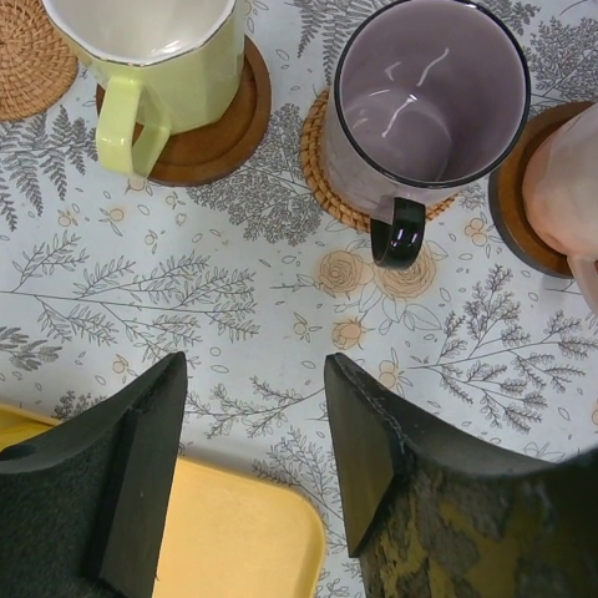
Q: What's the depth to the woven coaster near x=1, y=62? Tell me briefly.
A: About 307 mm from the camera.
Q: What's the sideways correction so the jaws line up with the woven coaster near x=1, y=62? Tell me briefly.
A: 163 mm left or so.
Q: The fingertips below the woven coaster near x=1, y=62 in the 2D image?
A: Yes.
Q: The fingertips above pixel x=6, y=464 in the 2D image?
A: Yes.
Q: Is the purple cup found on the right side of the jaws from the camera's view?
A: Yes.
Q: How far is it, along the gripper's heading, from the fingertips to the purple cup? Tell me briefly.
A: It's 199 mm.
